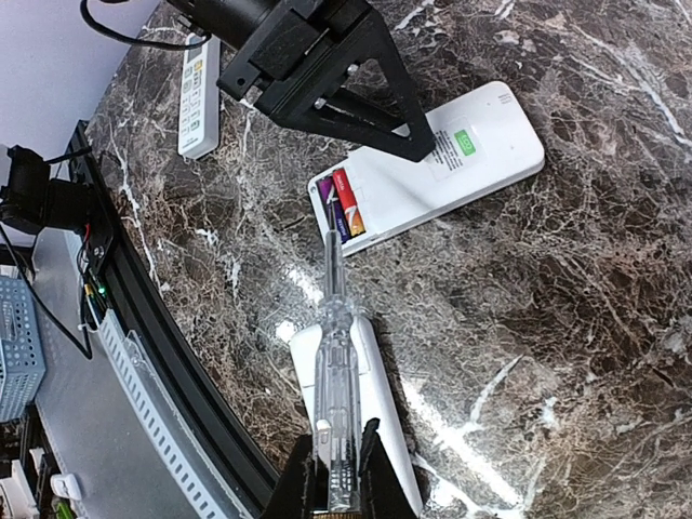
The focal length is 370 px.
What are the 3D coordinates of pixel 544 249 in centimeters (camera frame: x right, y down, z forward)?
(10.9, -0.6, 17.3)

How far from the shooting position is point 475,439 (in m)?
0.180

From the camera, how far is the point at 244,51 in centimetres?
12.5

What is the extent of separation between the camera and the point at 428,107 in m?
0.211

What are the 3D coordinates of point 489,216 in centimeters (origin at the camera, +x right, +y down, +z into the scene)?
(8.4, -2.4, 18.9)

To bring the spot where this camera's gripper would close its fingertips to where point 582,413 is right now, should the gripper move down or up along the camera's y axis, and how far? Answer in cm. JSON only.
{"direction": "down", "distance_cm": 2.9}

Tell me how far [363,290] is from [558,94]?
16.6cm

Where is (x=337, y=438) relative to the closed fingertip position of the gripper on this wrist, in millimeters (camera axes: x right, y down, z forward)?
(0, -8, -10)

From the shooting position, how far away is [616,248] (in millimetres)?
153

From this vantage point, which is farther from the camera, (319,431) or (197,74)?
(197,74)

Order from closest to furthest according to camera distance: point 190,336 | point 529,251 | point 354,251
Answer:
point 529,251
point 354,251
point 190,336

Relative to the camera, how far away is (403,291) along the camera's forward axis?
0.689ft

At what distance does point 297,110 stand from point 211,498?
1.033 feet

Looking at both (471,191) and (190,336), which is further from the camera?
(190,336)

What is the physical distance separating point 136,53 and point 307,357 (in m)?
0.484

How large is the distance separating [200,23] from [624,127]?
227 millimetres

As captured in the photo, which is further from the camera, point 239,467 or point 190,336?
point 190,336

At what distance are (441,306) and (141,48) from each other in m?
0.513

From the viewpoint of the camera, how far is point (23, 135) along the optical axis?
1.449ft

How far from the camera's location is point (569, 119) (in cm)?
16.9

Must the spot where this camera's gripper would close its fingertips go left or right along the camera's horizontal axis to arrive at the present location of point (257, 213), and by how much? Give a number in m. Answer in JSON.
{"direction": "left", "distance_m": 0.058}

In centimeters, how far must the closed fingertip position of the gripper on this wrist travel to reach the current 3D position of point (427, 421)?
12.1

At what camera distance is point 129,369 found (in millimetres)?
337

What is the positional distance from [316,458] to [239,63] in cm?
13.7

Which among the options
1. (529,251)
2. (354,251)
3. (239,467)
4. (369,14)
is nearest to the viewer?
(369,14)

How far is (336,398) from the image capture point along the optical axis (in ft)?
0.295

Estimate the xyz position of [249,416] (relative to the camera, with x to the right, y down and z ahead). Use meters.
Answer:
(-0.065, 0.118, 0.257)
